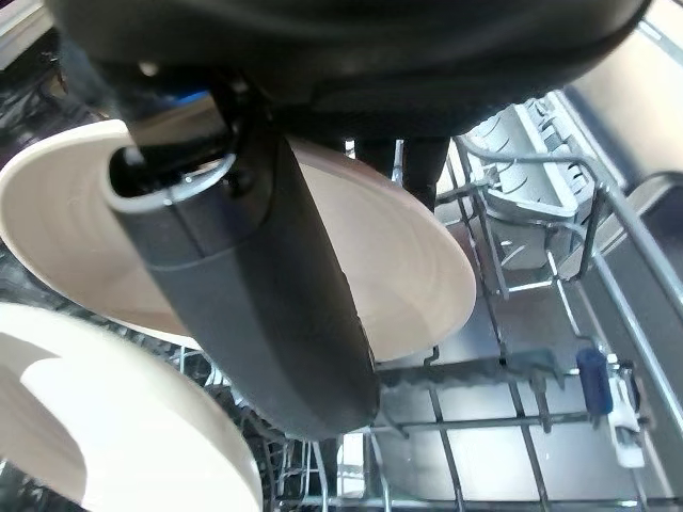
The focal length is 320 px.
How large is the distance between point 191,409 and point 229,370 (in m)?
0.098

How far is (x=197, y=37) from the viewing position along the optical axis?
0.041 m

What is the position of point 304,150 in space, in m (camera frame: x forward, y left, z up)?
(0.074, 0.008, 0.027)

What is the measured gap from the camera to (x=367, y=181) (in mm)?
85

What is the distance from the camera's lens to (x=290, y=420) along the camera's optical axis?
0.090 meters

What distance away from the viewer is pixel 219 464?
155 mm

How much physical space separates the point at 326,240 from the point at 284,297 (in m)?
0.016

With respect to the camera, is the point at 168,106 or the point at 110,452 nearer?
the point at 168,106

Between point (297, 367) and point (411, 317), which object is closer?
point (297, 367)

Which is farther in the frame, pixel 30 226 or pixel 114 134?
pixel 30 226

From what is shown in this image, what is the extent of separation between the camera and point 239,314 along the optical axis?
6.3cm

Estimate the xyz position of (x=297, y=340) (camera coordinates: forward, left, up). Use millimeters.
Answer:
(71, 10, -16)

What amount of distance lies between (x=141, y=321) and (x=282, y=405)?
0.374ft

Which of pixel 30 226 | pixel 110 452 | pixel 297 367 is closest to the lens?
pixel 297 367

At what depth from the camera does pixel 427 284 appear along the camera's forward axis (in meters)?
0.138

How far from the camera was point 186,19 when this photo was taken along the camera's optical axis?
3.9cm

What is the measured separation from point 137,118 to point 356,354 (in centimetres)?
6.9

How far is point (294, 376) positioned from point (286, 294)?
2.4cm

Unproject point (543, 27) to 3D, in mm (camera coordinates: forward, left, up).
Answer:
(42, -27, 32)

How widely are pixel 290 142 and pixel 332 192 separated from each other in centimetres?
3.9

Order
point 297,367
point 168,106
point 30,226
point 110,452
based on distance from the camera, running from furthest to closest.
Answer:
point 110,452, point 30,226, point 297,367, point 168,106

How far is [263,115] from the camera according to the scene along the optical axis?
0.052 metres

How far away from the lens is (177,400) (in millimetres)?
150
